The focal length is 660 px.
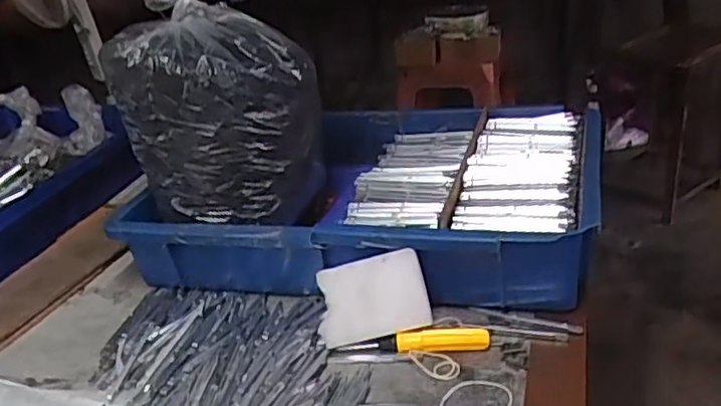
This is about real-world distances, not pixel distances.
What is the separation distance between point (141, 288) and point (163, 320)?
7.8 centimetres

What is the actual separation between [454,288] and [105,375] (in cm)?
28.2

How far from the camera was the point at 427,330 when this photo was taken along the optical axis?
1.619ft

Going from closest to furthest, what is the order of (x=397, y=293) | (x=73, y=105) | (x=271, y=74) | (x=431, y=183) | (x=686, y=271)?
(x=397, y=293) < (x=271, y=74) < (x=431, y=183) < (x=73, y=105) < (x=686, y=271)

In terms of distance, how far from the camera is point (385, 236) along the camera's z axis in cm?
50.4

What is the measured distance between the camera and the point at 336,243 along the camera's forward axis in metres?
0.52

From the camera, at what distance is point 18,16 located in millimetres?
1718

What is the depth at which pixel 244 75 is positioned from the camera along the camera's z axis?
1.776 ft

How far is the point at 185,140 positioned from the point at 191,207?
61 mm

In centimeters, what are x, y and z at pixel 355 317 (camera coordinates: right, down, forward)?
(-0.3, 8.7, 50.3)

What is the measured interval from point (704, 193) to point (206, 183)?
1.41m

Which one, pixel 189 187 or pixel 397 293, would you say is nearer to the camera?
pixel 397 293

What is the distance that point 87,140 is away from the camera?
2.541 feet

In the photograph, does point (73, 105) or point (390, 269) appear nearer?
point (390, 269)

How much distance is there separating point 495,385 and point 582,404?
0.06 metres

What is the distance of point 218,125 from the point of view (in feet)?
1.79

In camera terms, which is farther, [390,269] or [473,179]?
[473,179]

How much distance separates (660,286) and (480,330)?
111.2cm

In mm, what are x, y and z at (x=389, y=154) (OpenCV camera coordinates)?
(30, -51, 690)

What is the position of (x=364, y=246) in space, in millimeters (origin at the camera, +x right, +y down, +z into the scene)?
(3, 34, 513)

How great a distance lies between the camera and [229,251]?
55.7 centimetres

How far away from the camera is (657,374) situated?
4.015ft

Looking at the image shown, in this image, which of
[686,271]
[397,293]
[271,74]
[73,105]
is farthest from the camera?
[686,271]
